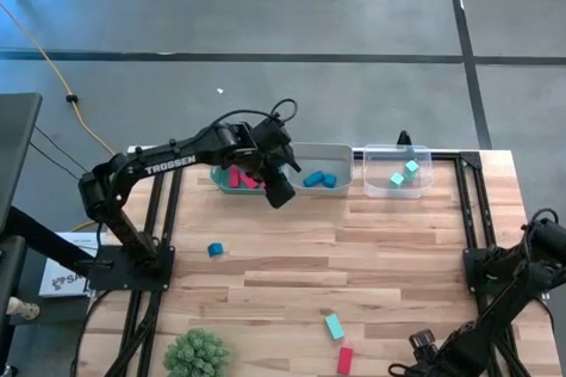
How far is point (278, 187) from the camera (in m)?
0.860
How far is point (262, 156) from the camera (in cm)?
83.5
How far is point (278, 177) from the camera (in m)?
0.883
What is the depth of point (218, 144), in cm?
71.6
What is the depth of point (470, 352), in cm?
68.3
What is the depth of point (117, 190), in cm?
66.7
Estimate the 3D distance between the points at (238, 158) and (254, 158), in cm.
5.8
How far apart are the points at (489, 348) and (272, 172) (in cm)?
56.4
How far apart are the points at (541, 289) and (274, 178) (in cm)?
57.7
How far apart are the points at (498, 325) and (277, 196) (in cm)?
50.6
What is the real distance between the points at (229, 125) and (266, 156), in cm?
13.3
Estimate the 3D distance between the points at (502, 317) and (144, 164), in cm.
68.2
